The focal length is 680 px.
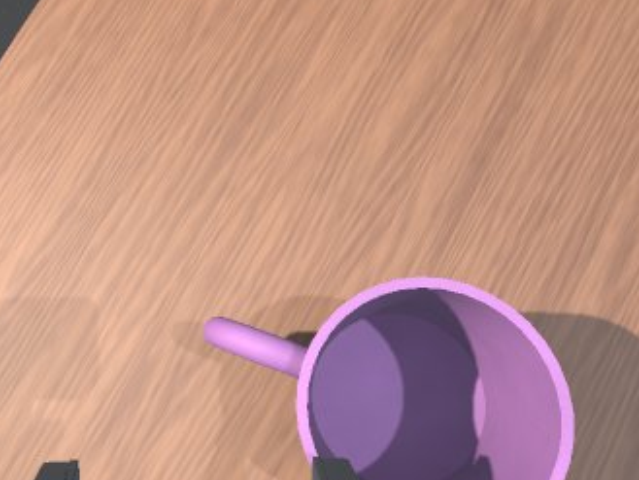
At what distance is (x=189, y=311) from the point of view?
0.941 ft

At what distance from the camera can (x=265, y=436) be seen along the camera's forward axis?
278 mm

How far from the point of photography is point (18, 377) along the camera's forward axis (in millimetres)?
281

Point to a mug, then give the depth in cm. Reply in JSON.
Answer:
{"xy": [430, 409], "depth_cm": 27.6}

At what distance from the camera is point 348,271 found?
0.953 feet

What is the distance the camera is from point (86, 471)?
0.274m
